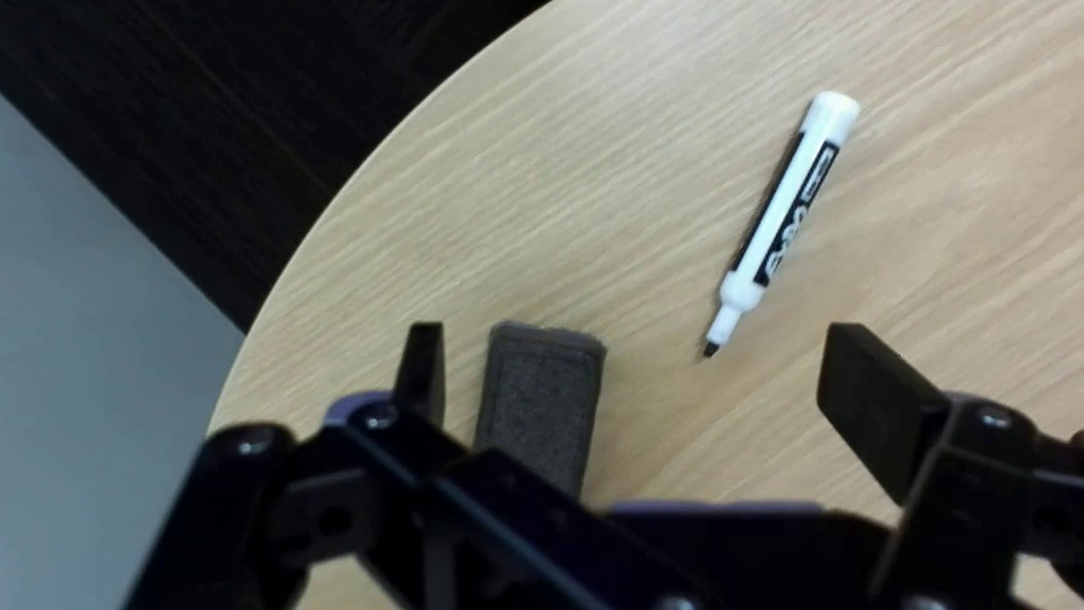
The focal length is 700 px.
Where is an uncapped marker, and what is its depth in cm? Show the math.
Pixel: (781, 211)
Edge pixels: (713, 353), (842, 93)
Span in pixels = sqrt((842 - 713)^2 + (353 - 93)^2) = 290 px
True span ≈ 11.8 cm
Depth = focal length * true span / span in pixels = 700 * 11.8 / 290 = 28.5 cm
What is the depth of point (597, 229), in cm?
30.9
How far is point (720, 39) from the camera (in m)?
0.30
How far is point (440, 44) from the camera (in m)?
1.02
